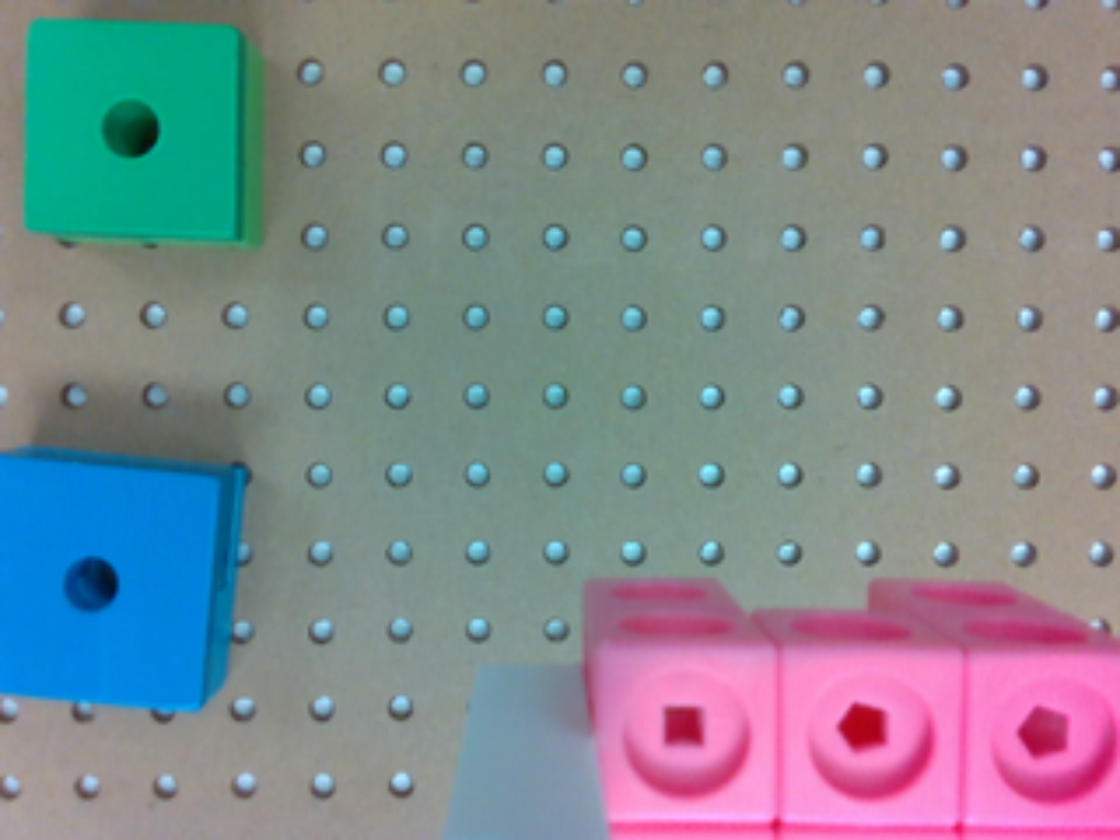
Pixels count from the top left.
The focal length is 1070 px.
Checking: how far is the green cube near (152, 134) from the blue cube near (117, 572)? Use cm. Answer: Roughly 13.3 cm
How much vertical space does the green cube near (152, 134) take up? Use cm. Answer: Roughly 3.1 cm
